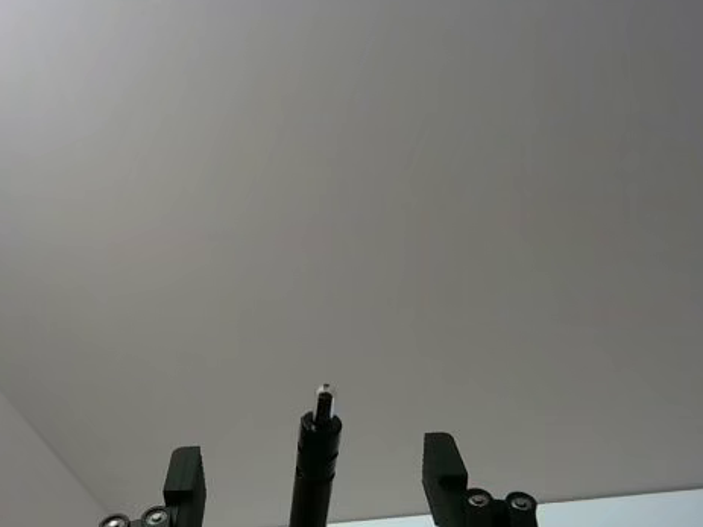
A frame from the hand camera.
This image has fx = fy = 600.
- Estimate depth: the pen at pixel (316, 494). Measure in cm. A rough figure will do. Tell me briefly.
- Estimated at 16 cm.
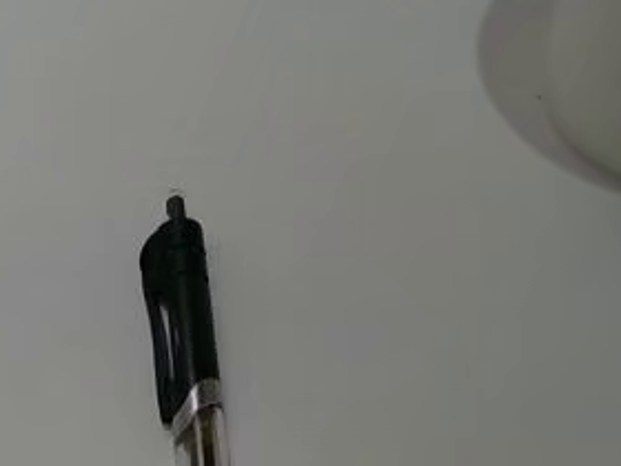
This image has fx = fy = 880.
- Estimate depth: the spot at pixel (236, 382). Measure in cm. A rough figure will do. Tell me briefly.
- Estimated at 20 cm.
